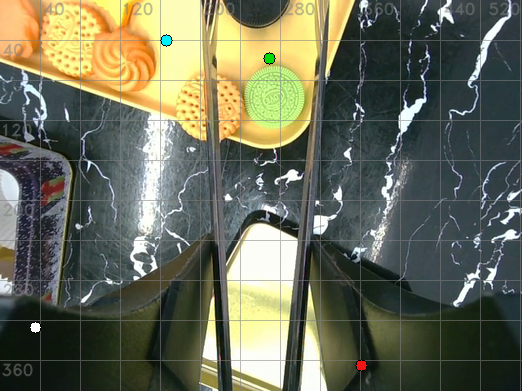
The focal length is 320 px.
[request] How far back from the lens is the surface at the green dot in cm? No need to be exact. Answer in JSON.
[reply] {"value_cm": 23}
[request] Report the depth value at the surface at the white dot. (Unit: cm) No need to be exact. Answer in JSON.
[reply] {"value_cm": 4}
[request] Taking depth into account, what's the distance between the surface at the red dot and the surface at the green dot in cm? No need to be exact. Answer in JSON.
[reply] {"value_cm": 21}
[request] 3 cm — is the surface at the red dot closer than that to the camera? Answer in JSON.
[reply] {"value": false}
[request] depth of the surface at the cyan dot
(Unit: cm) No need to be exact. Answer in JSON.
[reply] {"value_cm": 23}
